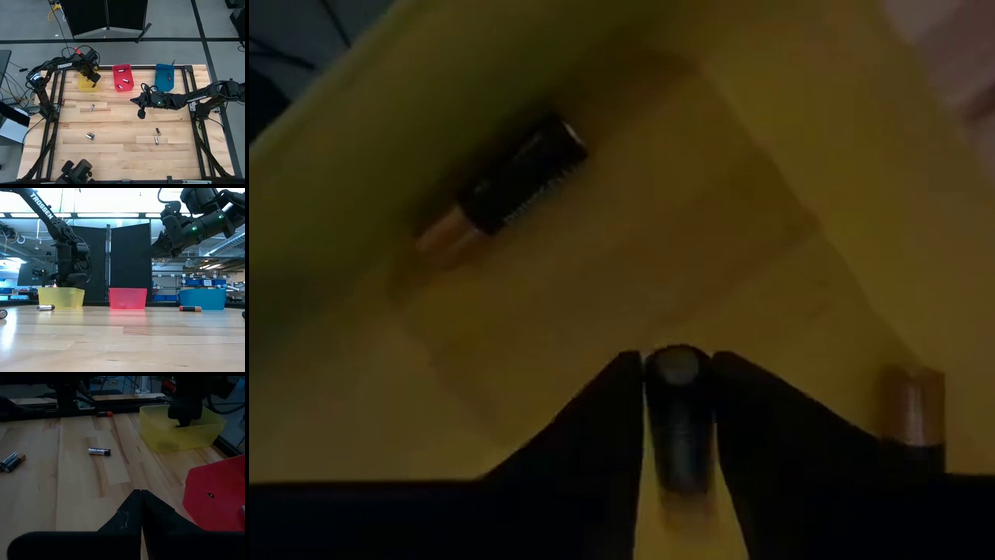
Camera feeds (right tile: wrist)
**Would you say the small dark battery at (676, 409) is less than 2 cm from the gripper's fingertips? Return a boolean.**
true

